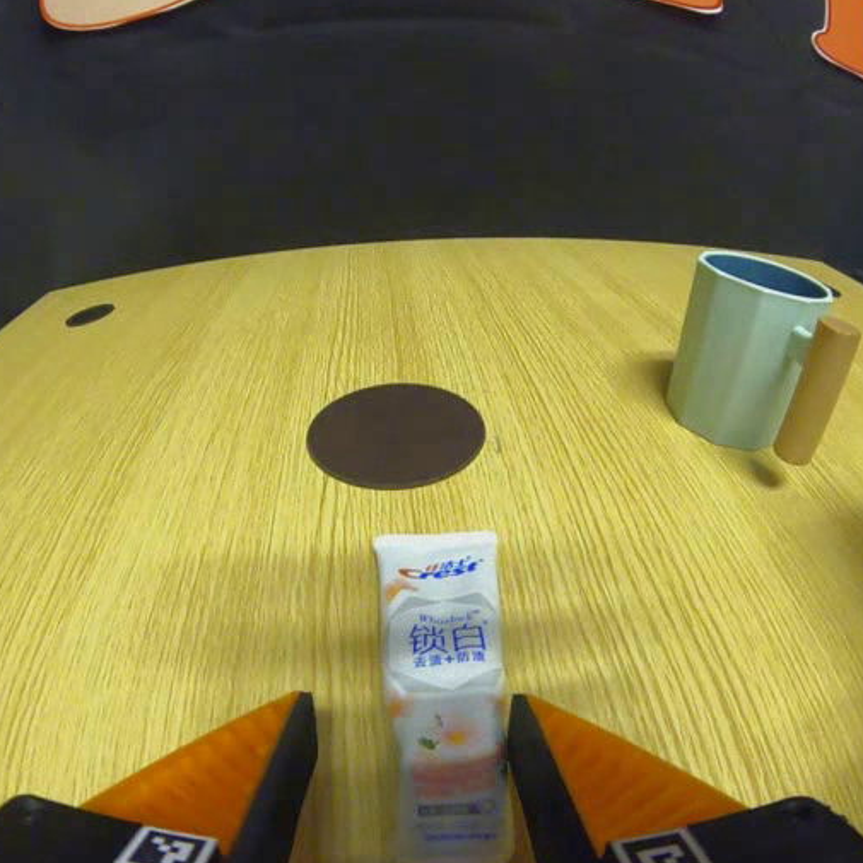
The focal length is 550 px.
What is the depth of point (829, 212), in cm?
55.2
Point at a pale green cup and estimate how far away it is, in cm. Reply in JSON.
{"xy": [744, 347], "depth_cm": 23.1}
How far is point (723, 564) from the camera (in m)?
0.205
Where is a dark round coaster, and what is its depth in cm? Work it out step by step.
Pixel: (397, 434)
Opposite edges: (306, 436), (486, 436)
Size in pixels = 486 - 306 = 180 px
Real size: about 9.6 cm
Depth = focal length * real size / size in pixels = 550 * 9.6 / 180 = 29.3 cm
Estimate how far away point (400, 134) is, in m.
0.505
